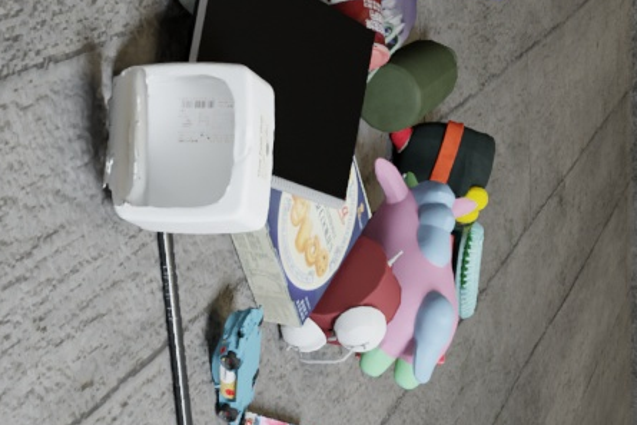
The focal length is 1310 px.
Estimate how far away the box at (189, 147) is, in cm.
82.9
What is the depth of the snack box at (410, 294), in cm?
133.5
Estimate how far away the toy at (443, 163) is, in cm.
141.7
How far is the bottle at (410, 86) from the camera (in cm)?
136.7
